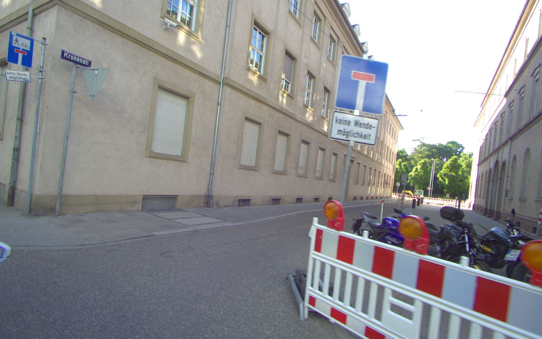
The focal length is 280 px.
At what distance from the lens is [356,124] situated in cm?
319

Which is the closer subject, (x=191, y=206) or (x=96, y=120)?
(x=96, y=120)

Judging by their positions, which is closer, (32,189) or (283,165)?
(32,189)

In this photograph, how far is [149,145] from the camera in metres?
8.67

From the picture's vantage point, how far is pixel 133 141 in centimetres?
825

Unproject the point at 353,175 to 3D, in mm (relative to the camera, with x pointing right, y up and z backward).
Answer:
(8165, 198, -27881)

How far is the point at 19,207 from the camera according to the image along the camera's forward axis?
684 cm

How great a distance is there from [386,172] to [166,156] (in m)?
42.0

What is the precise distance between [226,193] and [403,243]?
26.1 feet

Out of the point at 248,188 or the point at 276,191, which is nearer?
the point at 248,188

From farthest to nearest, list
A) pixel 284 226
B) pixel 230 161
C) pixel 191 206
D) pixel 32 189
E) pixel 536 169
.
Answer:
pixel 536 169 → pixel 230 161 → pixel 191 206 → pixel 284 226 → pixel 32 189

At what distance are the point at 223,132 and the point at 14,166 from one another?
6253 mm

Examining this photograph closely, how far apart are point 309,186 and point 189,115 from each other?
10.8 meters

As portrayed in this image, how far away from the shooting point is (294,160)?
16594mm

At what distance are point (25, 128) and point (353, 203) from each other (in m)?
22.8

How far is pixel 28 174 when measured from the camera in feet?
21.9

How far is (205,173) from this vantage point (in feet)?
35.5

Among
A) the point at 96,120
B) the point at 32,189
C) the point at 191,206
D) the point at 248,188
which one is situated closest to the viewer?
the point at 32,189

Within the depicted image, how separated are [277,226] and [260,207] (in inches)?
177

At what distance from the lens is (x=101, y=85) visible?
20.9ft

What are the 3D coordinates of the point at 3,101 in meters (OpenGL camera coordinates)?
(-7.42, 2.01, -7.70)

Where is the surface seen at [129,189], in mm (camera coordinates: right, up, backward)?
(-4243, -359, -8286)

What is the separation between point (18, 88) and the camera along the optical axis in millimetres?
7272
